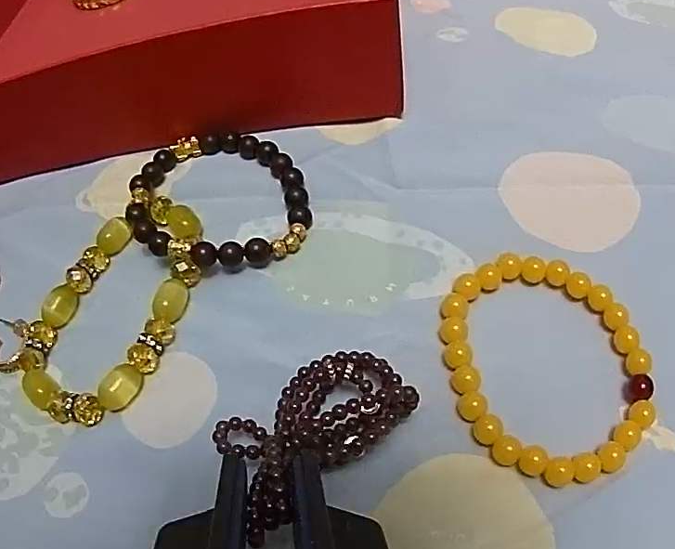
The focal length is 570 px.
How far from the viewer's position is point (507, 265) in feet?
0.53

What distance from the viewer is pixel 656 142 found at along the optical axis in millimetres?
192

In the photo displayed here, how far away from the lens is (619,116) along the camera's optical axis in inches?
7.90

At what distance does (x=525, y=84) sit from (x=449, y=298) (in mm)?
110

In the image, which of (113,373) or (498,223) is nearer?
(113,373)

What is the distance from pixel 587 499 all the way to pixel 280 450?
0.08 m

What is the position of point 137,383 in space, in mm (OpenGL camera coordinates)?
(-57, -31, -155)

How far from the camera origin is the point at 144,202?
0.610 feet

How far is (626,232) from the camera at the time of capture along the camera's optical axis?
6.67 inches

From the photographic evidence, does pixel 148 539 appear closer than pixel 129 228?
Yes

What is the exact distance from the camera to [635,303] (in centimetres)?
15.5

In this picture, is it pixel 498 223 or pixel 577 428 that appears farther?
pixel 498 223

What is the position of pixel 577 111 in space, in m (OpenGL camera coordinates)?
(0.094, 0.064, -0.203)

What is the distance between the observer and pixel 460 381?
0.473 ft

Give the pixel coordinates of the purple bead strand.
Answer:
(323,400)

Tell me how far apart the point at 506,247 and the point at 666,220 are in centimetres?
6.0

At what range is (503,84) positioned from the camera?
0.22 m

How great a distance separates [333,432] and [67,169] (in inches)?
6.17
